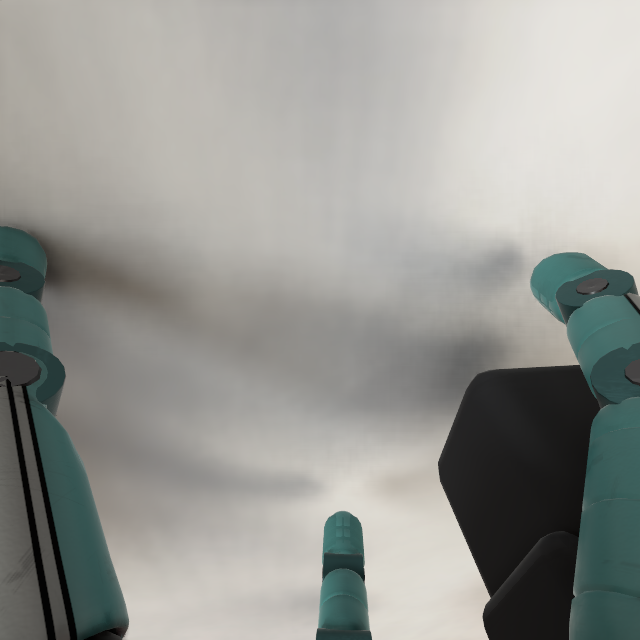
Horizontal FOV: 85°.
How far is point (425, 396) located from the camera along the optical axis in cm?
16.9

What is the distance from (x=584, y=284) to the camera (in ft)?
0.306

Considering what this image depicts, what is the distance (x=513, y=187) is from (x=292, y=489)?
7.17 inches

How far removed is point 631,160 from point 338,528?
0.183m

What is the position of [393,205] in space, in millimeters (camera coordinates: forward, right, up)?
(114, 24, 37)

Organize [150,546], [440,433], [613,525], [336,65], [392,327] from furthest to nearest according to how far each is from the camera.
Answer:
[150,546], [440,433], [392,327], [336,65], [613,525]

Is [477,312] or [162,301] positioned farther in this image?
[477,312]

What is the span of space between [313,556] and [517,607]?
0.666 feet

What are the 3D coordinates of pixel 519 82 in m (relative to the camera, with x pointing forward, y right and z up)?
(0.099, 0.056, 0.067)

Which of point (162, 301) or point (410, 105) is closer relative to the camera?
point (410, 105)

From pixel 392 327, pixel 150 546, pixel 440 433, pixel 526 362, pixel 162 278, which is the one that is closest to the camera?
pixel 162 278

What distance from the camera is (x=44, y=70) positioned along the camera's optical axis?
3.33 inches

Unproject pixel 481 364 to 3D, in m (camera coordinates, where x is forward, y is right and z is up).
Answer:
(0.161, 0.074, -0.021)

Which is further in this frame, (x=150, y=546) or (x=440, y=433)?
(x=150, y=546)

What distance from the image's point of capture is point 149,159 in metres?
0.098

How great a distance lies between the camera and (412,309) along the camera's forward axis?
0.138 m

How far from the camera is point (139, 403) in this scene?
0.148m

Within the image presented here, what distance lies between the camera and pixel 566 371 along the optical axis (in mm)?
112

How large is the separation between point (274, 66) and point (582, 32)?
8.3 centimetres

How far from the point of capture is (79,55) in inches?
3.30

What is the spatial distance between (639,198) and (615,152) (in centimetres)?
2.3

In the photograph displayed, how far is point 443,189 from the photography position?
113mm

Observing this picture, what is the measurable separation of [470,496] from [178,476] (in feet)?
0.462
